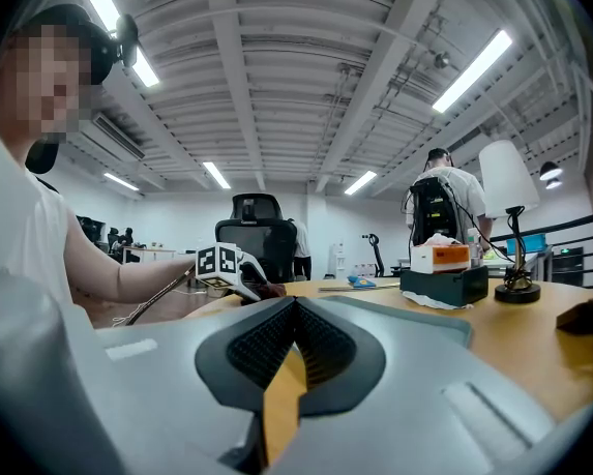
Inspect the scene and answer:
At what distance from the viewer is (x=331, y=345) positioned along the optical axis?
0.07 m

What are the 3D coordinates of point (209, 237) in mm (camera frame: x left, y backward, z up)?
(2353, -3939, -31)

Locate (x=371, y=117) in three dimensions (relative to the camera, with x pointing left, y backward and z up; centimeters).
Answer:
(-120.1, -193.4, 189.2)

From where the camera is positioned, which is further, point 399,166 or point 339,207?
point 339,207

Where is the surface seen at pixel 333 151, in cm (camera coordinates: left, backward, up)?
(-69.9, -261.2, 159.2)

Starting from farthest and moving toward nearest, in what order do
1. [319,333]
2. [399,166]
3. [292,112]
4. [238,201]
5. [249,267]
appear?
[399,166], [292,112], [238,201], [249,267], [319,333]

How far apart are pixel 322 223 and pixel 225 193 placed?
287.2 centimetres

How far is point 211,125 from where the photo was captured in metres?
2.14

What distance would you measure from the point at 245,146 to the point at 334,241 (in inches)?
123.25

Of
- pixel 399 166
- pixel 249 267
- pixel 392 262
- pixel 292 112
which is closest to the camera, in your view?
pixel 249 267

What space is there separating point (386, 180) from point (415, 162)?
100.5 cm

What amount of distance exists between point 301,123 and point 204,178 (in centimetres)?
312.5

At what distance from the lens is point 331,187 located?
4.30 m

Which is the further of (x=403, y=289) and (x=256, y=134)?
(x=256, y=134)

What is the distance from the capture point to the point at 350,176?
12.566 ft

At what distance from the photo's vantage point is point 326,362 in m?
0.08

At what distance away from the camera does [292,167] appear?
360.1 centimetres

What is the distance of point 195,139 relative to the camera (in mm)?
2414

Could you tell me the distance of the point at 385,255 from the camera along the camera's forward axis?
13.191 feet

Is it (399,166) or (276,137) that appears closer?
(276,137)

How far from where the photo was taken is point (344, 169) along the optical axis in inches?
140.03

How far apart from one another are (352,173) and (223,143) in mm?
3144

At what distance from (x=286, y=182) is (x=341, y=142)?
7.459 feet
